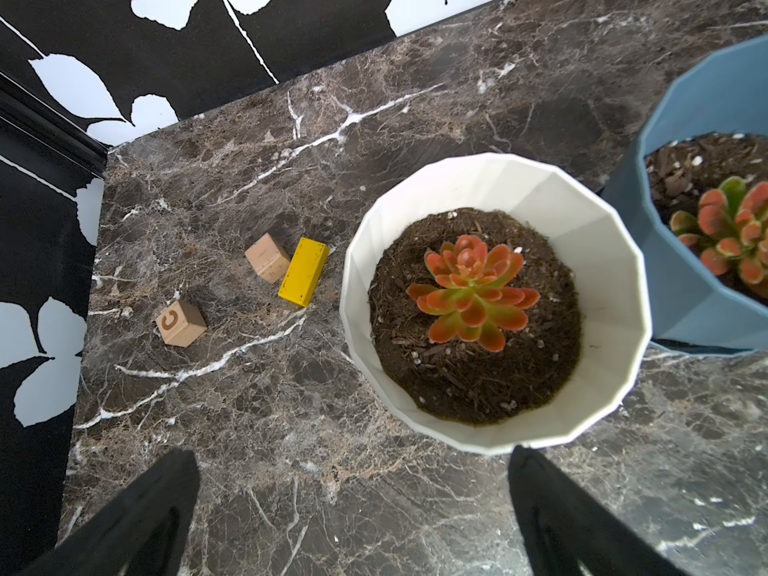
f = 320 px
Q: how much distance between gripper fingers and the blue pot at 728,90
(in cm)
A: 25.9
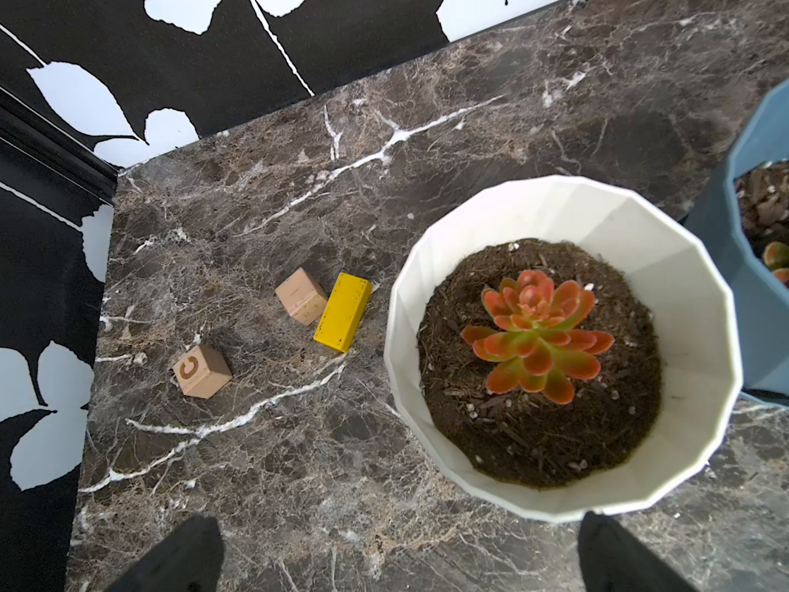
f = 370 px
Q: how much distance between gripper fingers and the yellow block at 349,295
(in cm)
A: 23.0
